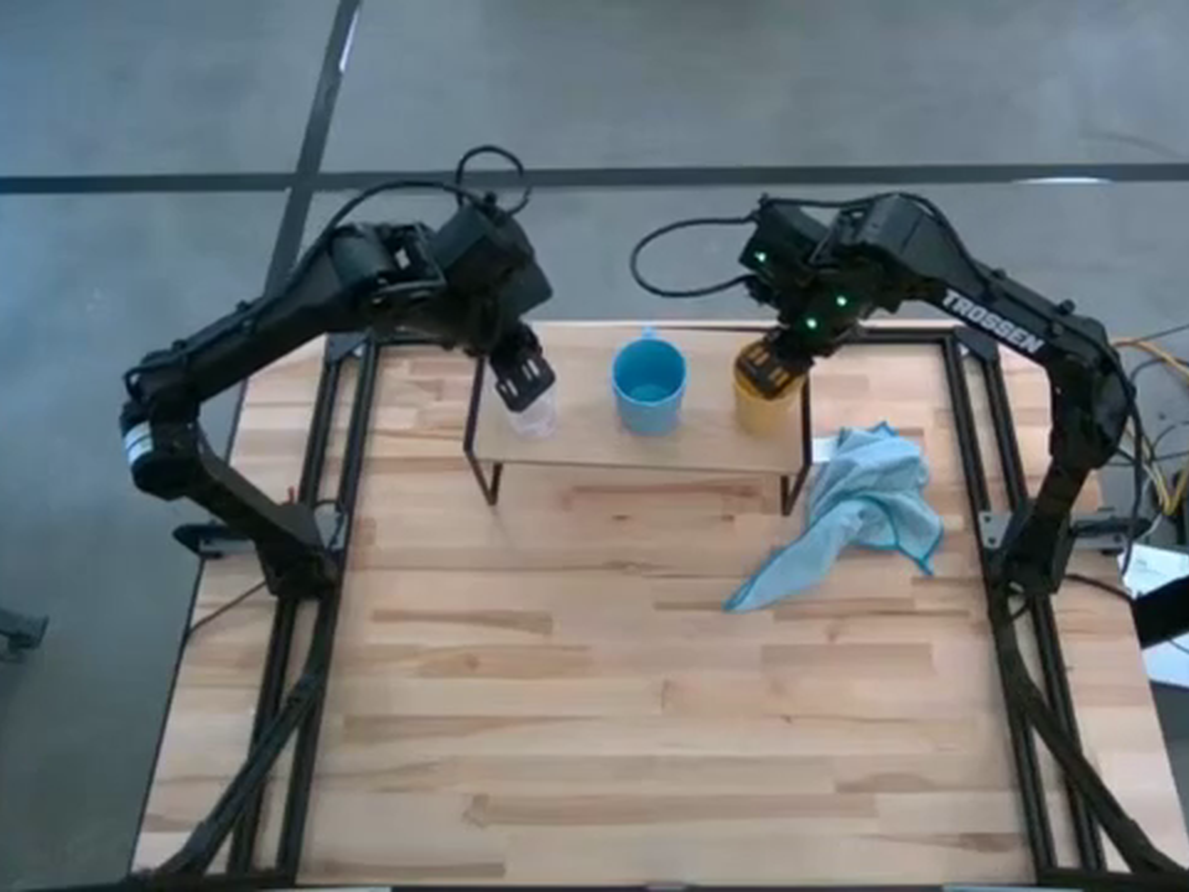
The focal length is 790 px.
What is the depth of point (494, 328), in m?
0.750
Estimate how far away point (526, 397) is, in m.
0.749
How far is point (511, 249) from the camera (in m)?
0.654
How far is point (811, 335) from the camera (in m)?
0.798
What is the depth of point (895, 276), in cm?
66.1
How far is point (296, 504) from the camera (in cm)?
91.2
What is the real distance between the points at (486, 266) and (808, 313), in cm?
31.7
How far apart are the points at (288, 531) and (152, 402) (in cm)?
29.6
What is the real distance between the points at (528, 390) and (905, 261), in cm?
35.1
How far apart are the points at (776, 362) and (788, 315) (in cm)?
5.0
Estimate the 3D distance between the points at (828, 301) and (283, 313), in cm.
47.3
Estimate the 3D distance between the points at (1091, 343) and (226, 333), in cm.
70.0
